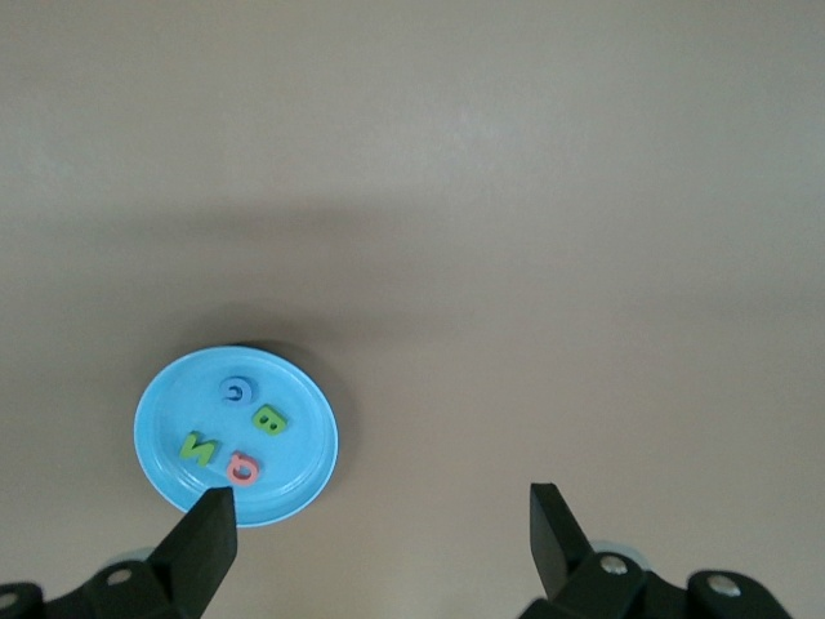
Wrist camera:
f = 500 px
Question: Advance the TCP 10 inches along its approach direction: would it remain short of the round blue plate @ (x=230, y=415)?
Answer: yes

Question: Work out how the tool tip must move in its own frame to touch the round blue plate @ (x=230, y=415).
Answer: left by 6.9 inches, down by 3.4 inches, forward by 13.3 inches

